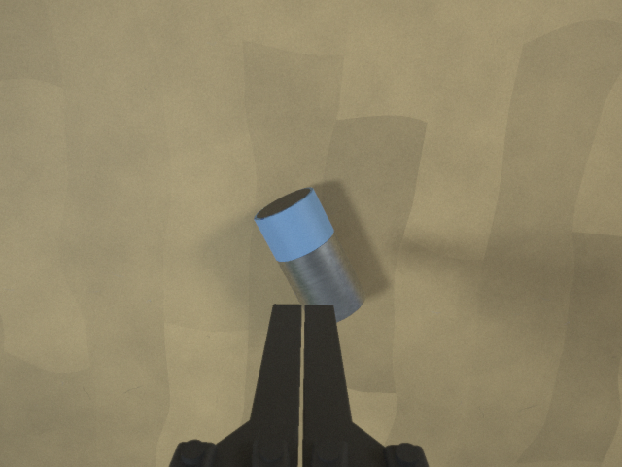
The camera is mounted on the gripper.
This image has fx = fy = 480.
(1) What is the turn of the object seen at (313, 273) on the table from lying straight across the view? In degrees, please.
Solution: 64
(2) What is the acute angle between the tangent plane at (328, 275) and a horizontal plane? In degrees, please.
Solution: 19
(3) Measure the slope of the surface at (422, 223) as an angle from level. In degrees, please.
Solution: 0
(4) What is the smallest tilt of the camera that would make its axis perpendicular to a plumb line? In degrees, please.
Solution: 72
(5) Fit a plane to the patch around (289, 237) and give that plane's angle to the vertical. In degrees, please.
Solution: 80
